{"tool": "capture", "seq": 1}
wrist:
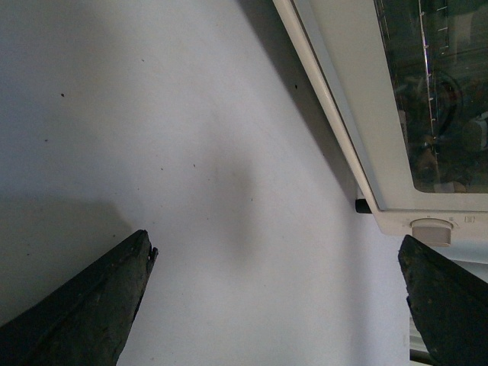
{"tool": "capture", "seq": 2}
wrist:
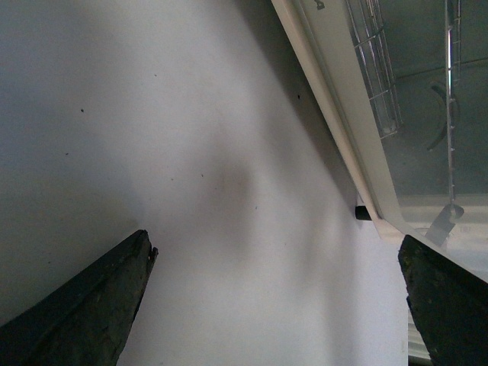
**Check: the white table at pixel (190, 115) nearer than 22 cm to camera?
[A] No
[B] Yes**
B

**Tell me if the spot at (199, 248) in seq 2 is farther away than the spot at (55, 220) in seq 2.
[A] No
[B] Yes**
B

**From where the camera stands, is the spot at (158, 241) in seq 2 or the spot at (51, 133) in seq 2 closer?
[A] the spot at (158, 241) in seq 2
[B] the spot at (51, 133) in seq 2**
B

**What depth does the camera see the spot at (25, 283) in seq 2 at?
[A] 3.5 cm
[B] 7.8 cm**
B

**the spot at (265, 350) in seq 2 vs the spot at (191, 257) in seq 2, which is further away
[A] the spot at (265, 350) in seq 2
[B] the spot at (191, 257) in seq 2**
A

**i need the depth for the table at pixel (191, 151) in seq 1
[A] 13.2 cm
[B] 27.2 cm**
A

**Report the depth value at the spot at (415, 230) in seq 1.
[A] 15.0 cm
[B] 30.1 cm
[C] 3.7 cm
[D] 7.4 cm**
B

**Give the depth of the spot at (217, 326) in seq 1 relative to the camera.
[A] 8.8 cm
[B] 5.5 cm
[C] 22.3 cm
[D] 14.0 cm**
D

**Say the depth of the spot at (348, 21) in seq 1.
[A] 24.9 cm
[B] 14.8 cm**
B

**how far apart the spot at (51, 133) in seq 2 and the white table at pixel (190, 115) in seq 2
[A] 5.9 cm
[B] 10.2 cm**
A

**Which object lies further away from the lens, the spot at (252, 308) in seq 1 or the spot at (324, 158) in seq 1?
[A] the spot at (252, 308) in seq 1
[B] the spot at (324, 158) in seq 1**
B

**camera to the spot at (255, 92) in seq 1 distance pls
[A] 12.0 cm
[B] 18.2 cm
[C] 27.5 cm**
B

